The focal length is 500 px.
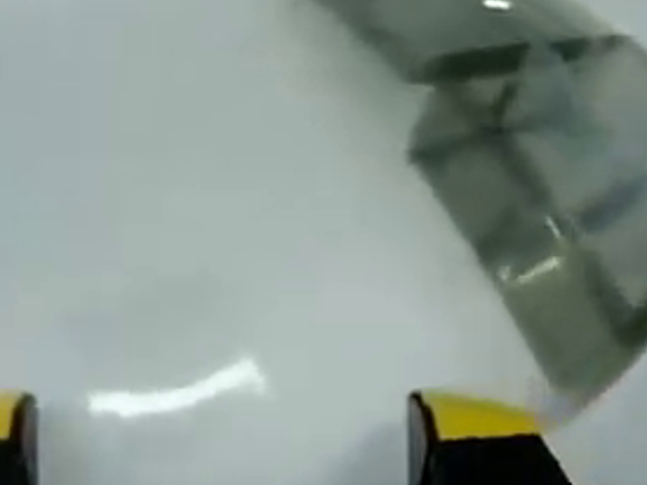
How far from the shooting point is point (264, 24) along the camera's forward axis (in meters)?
0.232

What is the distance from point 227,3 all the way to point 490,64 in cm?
14.0

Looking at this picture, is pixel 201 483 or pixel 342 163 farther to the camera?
pixel 342 163

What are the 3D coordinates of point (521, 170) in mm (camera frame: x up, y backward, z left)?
(29, -212, -90)

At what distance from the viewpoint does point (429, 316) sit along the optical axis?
0.166 m

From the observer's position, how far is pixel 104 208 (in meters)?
0.160

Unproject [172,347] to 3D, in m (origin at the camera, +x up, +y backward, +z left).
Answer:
(-0.032, -0.141, 0.043)

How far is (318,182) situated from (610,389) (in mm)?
142

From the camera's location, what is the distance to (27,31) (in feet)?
0.650

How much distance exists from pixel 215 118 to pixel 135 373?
106 mm

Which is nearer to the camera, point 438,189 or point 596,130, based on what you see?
point 438,189

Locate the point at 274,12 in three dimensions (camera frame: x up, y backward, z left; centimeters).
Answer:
(11.8, -23.9, 2.2)

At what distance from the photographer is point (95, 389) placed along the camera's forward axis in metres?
0.128

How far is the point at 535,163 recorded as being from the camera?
21.8cm

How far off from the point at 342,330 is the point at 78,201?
100mm

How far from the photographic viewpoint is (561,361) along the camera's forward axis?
16.6cm

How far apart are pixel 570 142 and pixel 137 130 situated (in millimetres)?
209

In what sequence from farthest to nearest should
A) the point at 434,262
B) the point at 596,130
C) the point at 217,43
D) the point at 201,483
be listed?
the point at 596,130 > the point at 217,43 > the point at 434,262 > the point at 201,483

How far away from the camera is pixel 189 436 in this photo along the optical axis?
0.424 ft

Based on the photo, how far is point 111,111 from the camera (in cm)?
18.2

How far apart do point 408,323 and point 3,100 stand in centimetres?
18.4

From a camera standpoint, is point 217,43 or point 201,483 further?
point 217,43

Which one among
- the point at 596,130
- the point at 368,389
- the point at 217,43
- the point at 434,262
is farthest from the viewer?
the point at 596,130
